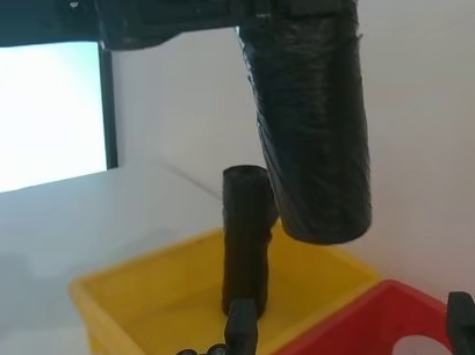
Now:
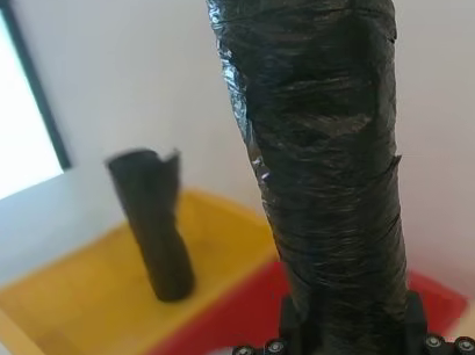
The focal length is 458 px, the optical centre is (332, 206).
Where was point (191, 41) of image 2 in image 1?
hidden
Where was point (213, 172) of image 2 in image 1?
hidden
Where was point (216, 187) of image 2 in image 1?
hidden
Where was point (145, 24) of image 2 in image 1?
hidden
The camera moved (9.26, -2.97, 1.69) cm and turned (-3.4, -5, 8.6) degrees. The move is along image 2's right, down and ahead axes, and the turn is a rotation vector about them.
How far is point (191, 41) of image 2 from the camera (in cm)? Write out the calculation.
In image 1: hidden, so can't triangulate
Depth ~ 56.9 cm
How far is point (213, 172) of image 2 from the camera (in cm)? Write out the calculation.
In image 1: hidden, so can't triangulate
Depth ~ 68.3 cm
